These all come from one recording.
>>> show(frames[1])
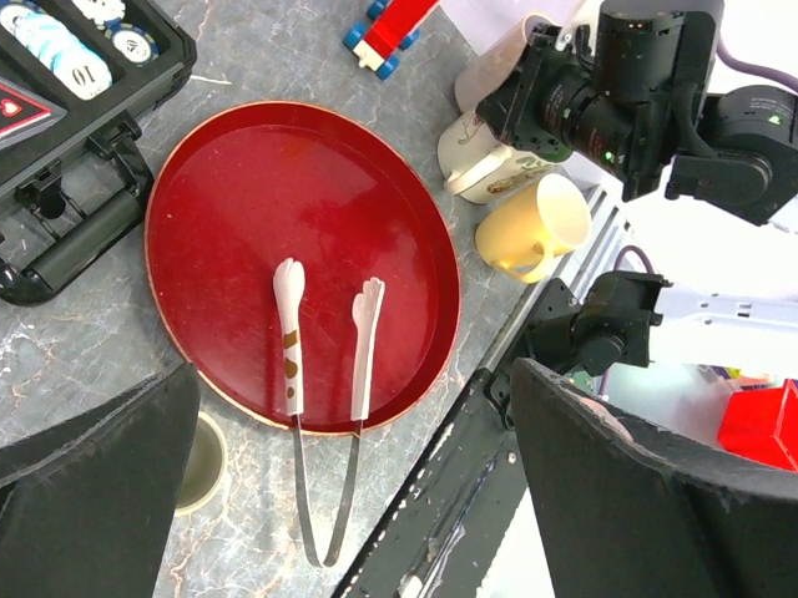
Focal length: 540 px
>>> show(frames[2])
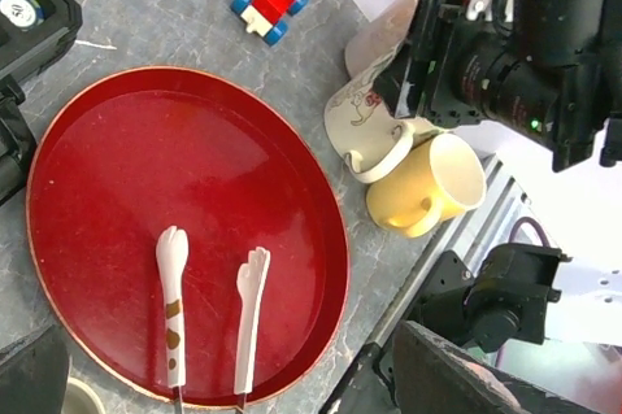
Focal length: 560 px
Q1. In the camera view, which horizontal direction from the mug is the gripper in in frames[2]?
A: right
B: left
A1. B

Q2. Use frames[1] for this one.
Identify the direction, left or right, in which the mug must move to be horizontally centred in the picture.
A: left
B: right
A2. A

